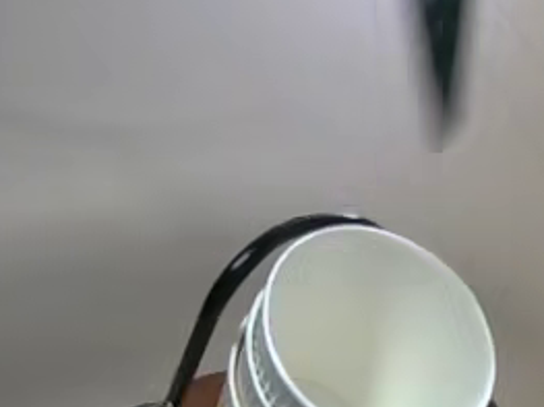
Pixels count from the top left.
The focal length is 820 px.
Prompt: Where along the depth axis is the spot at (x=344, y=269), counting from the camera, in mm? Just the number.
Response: 253

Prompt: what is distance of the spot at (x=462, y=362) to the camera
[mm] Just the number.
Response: 239

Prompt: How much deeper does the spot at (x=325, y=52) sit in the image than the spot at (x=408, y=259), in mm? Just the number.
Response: 269

